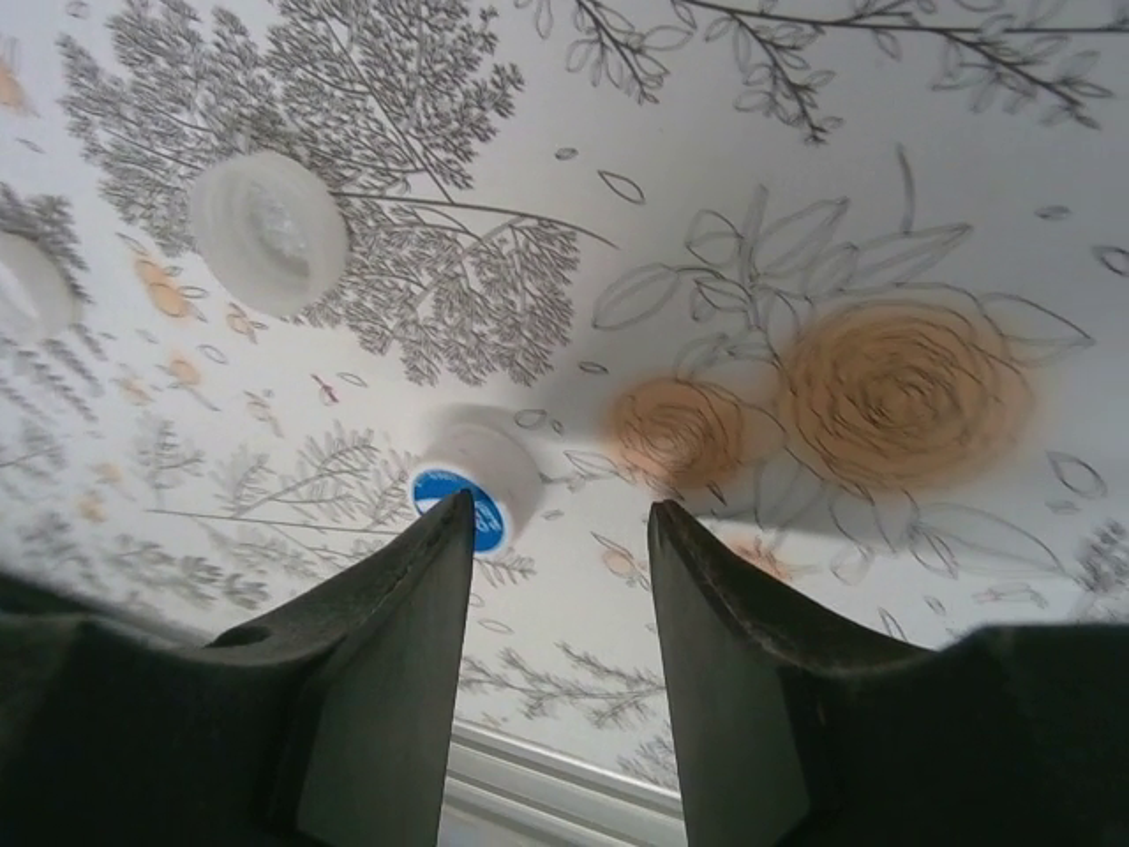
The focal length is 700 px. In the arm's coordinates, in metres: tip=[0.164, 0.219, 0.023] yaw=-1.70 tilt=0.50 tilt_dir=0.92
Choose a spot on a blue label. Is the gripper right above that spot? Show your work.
Blue label: at (468, 480)
Going straight down, the gripper lands at: (584, 475)
Error right in the image ≈ -0.022 m
Error up in the image ≈ 0.000 m
Image right, in the arm's axes = (cos(yaw), sin(yaw)) = (cos(-1.70), sin(-1.70)) = (-0.129, -0.992)
Image up, in the arm's axes = (-sin(yaw), cos(yaw)) = (0.992, -0.129)
Move = error right × image right + error up × image up = -0.022 × (-0.129, -0.992) + 0.000 × (0.992, -0.129) = (0.003, 0.022) m
New position = tip + move = (0.164, 0.219) + (0.003, 0.022) = (0.167, 0.241) m
Distance to move = √(0.003² + 0.022²) = 0.022 m
Lined up (within 0.02 m)? 0.022 ≥ 0.02, so no
